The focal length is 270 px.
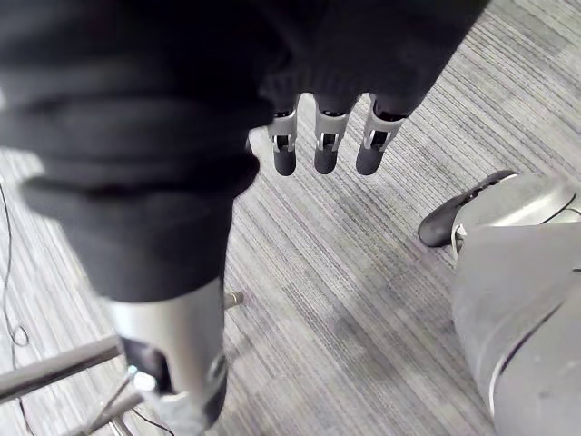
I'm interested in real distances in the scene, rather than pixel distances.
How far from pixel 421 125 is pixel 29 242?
4.871 ft

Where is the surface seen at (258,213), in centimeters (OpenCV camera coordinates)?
(-6.3, -3.7, 71.8)

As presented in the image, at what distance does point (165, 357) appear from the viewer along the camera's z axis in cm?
7.7

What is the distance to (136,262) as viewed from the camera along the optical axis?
0.203 ft

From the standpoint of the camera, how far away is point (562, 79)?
1.525 feet

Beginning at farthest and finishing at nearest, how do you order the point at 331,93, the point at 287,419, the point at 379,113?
the point at 287,419
the point at 379,113
the point at 331,93

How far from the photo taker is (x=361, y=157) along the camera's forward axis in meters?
0.173

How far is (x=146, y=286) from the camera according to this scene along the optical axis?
0.066 metres

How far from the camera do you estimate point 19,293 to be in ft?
3.899

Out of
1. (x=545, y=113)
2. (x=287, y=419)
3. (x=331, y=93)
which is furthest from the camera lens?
(x=287, y=419)

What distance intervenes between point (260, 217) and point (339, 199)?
21.1 cm

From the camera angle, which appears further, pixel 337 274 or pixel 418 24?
pixel 337 274

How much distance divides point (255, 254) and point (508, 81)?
630 mm

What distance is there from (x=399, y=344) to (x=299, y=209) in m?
0.368

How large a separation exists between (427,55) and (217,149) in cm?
5.7

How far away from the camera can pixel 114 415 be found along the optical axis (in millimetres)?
728

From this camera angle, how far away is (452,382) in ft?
1.772

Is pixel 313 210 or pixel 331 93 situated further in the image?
pixel 313 210

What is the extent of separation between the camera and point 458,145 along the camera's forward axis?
0.527 meters

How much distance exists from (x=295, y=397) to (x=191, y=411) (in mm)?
686

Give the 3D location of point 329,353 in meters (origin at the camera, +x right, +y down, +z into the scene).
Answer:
(0.109, 0.294, 0.645)

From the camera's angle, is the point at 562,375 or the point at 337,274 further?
the point at 337,274

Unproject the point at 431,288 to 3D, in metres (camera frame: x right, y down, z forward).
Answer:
(0.299, 0.122, 0.554)
